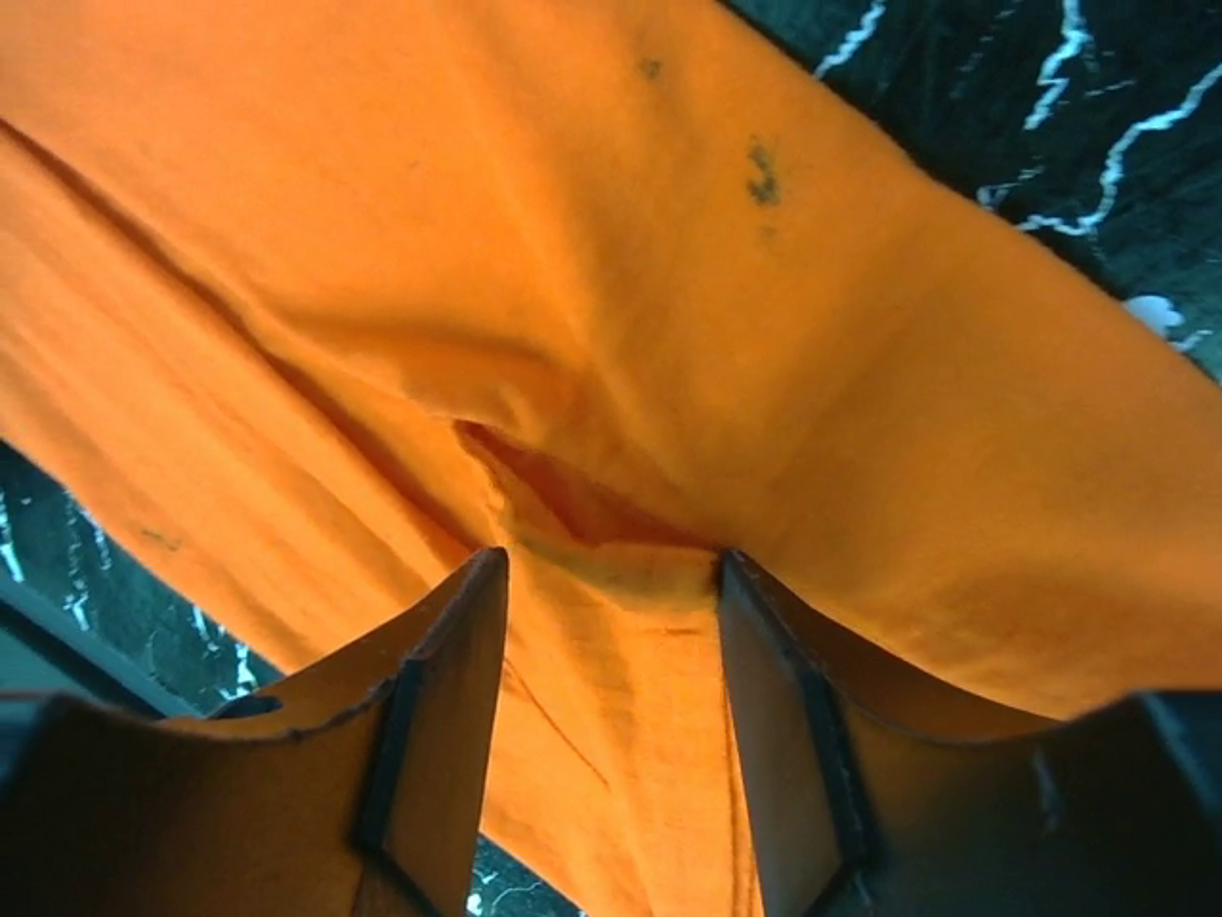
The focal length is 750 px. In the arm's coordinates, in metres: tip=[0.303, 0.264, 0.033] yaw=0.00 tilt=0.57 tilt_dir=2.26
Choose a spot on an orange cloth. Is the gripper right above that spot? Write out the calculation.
Orange cloth: at (384, 287)
Spot straight below the gripper: (617, 553)
Offset right in the image ~ -0.059 m
Offset up in the image ~ 0.047 m
Image right, in the arm's axes = (cos(yaw), sin(yaw)) = (cos(0.00), sin(0.00)) = (1.000, 0.000)
Image up, in the arm's axes = (-sin(yaw), cos(yaw)) = (0.000, 1.000)
Move = offset right * image right + offset up * image up = -0.059 * (1.000, 0.000) + 0.047 * (0.000, 1.000) = (-0.059, 0.047) m
Target = tip + move = (0.303, 0.264) + (-0.059, 0.047) = (0.244, 0.311) m
Length of the move = sqrt((-0.059)**2 + 0.047**2) = 0.075 m
Lined up (within 0.02 m)? 0.075 >= 0.02, so no
